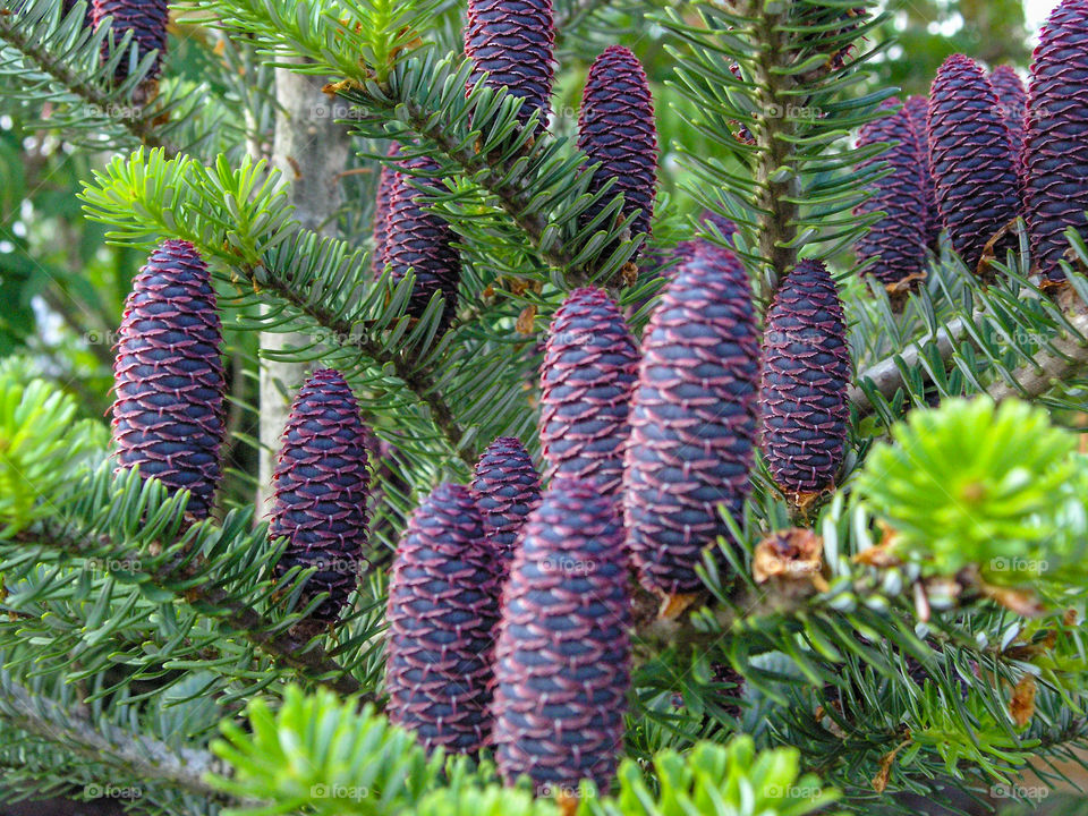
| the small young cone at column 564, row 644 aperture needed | 23 millimetres. |
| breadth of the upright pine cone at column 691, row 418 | 22 millimetres. |
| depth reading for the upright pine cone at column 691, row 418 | 229 millimetres. |
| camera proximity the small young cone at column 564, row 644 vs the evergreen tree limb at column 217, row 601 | The small young cone. |
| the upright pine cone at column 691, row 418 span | 64 millimetres. |
